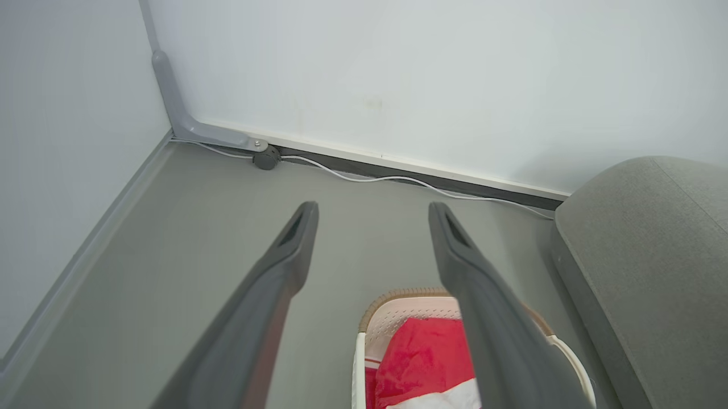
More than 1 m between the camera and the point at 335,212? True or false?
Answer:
False.
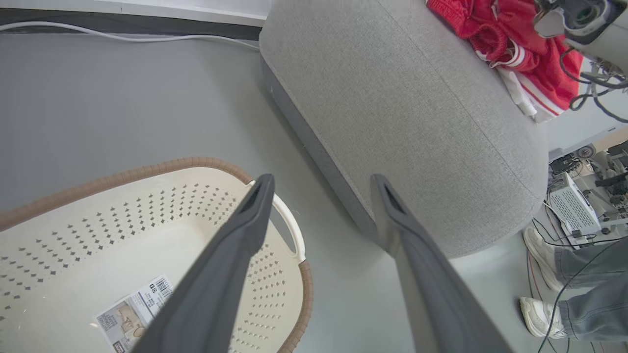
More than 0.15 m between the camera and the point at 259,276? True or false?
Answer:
True.
